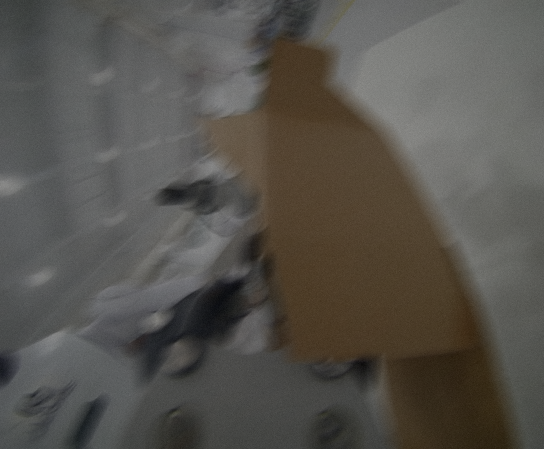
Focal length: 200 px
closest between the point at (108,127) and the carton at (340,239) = The carton at (340,239).
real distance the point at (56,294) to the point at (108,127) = 3.4 m.
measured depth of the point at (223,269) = 0.1 m.
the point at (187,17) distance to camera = 4.4 m.
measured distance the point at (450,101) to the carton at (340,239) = 0.3 m.
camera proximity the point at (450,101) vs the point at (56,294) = The point at (450,101).
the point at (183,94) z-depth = 6.0 m.
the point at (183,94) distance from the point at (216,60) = 1.4 m.
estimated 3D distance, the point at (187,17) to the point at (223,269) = 6.5 m.
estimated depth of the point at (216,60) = 5.8 m.
